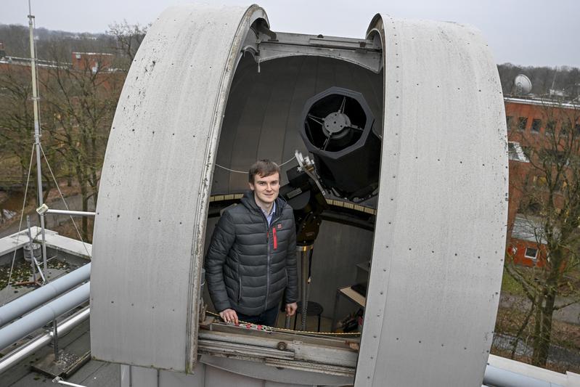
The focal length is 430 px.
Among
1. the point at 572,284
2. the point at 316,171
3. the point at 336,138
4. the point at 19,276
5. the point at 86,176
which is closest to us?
the point at 336,138

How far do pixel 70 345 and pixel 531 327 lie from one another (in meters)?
14.0

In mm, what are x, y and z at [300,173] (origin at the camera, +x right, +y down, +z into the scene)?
(117, -234, 4941)

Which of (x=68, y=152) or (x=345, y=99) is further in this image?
(x=68, y=152)

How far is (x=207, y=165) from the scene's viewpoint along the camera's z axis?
2.81 meters

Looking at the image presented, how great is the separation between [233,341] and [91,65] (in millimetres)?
19562

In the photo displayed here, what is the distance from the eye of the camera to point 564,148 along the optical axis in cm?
1408

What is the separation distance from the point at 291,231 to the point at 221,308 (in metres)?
0.85

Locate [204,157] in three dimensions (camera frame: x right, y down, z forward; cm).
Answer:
(-56, -23, 281)

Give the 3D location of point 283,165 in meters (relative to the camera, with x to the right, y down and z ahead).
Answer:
(-0.11, -0.46, 6.91)

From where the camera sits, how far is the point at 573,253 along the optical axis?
40.1 feet

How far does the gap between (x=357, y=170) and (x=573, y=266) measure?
1150cm

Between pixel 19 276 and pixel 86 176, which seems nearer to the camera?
pixel 19 276

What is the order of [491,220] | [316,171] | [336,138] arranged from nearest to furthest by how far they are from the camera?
[491,220], [336,138], [316,171]

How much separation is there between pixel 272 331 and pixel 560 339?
49.8ft

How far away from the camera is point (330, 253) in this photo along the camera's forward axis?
6984mm

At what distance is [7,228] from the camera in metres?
22.4

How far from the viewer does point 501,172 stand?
2736mm

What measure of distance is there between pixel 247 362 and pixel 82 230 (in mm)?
17603

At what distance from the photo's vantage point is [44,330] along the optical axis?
5316 millimetres

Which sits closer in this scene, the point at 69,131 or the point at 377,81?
the point at 377,81

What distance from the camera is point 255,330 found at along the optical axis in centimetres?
317

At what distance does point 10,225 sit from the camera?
2258 centimetres
